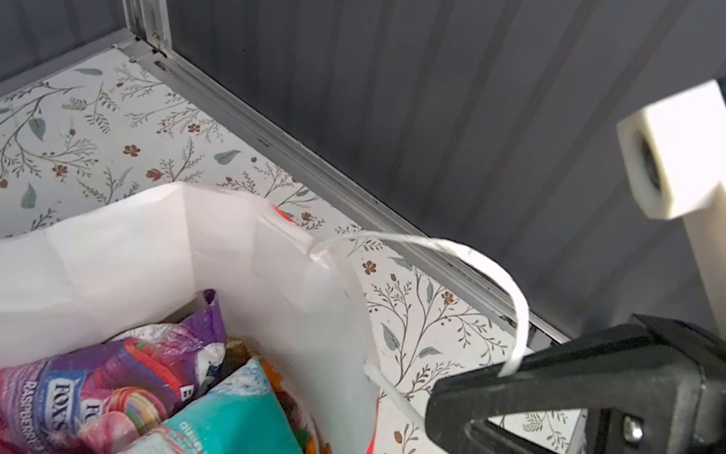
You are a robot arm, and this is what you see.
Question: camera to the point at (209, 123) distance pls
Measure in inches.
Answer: 24.7 in

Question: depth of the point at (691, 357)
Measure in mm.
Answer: 125 mm

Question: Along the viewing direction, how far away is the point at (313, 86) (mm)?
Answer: 622 mm

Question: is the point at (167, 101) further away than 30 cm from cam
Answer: yes

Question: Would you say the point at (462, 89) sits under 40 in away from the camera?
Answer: yes

